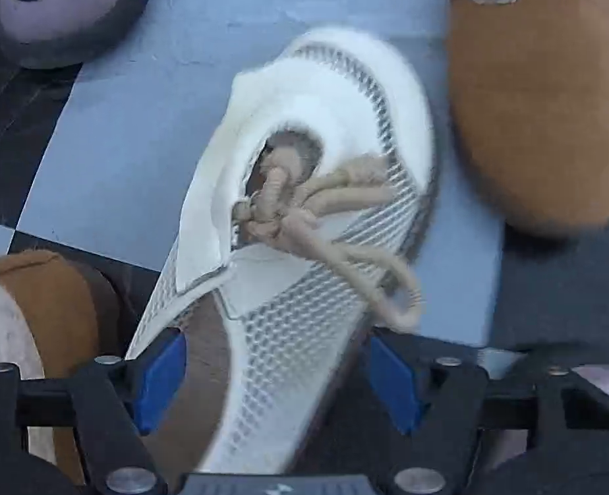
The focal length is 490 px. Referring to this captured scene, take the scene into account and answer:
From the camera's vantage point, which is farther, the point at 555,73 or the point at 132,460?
the point at 555,73

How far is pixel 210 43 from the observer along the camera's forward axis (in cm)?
28.2

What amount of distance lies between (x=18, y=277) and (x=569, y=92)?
248 mm

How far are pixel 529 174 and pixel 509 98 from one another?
0.113 feet

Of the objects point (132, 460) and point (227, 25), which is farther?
point (227, 25)

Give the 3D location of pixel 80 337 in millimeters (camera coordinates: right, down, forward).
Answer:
(-97, 40, 196)

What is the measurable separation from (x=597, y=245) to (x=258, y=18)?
0.24 meters

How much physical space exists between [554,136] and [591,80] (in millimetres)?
32

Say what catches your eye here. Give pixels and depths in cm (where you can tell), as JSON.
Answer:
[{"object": "brown fur-lined slipper", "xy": [537, 82], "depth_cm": 19.0}, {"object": "white mesh lace-up shoe", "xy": [306, 221]}]

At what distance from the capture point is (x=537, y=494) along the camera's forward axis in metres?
0.05

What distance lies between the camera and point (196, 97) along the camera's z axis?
272mm

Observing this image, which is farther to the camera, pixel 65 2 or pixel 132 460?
pixel 65 2

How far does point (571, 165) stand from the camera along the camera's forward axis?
0.618 feet

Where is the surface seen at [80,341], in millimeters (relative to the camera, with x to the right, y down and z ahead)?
(-97, 42, 196)

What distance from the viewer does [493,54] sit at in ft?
0.66

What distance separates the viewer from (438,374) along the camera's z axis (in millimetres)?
94

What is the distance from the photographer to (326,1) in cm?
28.6

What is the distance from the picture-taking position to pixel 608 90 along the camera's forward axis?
0.18m
